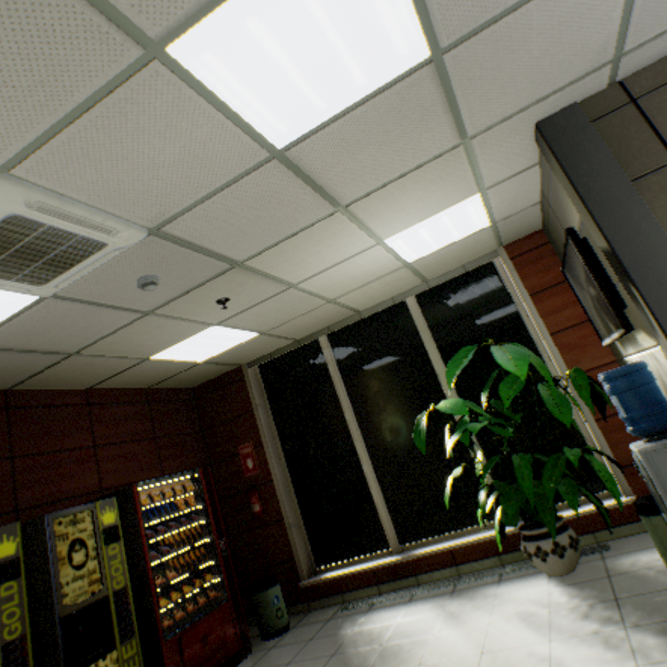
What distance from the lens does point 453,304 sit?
6.41 m

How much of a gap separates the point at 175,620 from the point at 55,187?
4382mm

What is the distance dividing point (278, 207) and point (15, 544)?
3.31 m

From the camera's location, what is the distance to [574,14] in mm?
2442

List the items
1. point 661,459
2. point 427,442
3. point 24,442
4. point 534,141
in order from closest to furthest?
point 661,459 → point 534,141 → point 24,442 → point 427,442

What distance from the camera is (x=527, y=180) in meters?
4.33

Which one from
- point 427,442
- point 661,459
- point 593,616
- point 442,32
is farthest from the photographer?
point 427,442

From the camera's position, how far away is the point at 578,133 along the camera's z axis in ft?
10.8

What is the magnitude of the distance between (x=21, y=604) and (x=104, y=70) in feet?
12.8

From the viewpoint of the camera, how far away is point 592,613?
13.2 ft

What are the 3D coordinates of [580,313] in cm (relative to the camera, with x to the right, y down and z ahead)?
(278, -28, 569)

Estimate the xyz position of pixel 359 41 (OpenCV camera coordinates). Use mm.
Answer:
(121, -1367, 2108)

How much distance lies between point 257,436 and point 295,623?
7.45 ft

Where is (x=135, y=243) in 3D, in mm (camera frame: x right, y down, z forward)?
(-1302, -600, 3029)

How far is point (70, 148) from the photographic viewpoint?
2114 mm

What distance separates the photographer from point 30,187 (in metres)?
2.26

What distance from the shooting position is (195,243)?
11.1 ft

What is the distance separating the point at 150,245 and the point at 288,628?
5.05 metres

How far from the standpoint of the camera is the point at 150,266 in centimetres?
346

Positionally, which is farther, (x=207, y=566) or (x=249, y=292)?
(x=207, y=566)

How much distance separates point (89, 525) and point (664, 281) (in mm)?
4882

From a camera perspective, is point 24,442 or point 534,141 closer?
point 534,141

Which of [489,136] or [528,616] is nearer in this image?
[489,136]
